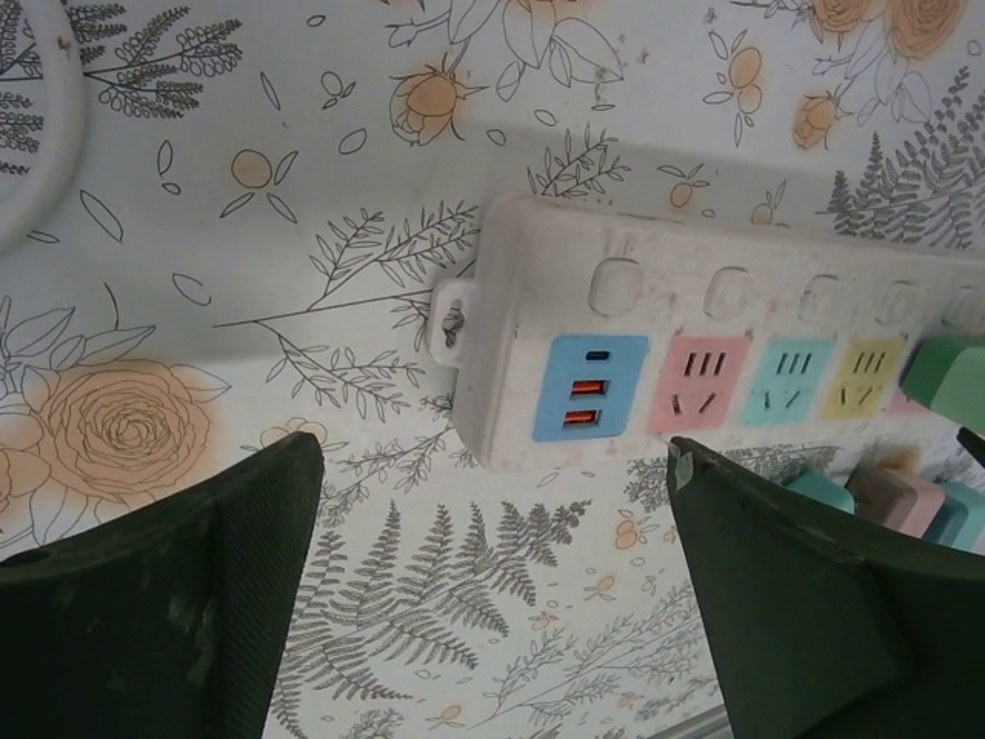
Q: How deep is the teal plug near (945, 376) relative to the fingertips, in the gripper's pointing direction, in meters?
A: Approx. 0.063 m.
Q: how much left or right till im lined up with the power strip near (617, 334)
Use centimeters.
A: Right: 3.6 cm.
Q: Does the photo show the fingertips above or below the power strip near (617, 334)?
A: Below.
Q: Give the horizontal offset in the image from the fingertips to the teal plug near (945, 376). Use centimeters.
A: Right: 17.0 cm.
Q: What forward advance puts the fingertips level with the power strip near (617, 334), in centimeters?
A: Approx. 3.8 cm.
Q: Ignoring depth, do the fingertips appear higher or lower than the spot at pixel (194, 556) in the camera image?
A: Higher.
